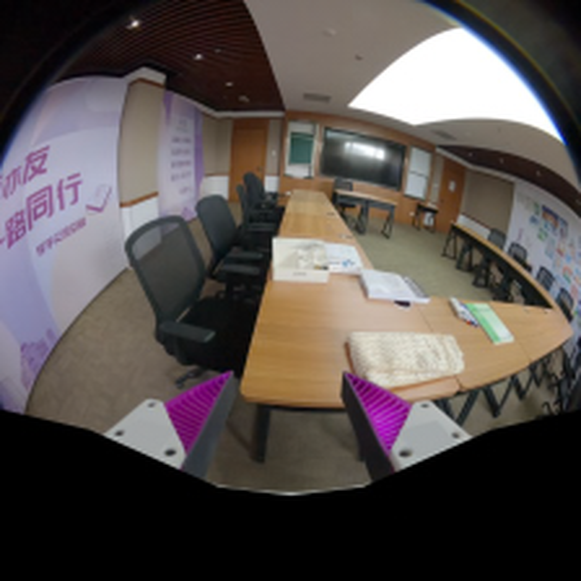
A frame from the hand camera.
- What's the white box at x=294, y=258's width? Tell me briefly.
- Measured across, the white box at x=294, y=258 comes to 20.7 centimetres.
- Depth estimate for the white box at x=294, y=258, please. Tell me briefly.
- The depth of the white box at x=294, y=258 is 91.8 centimetres.
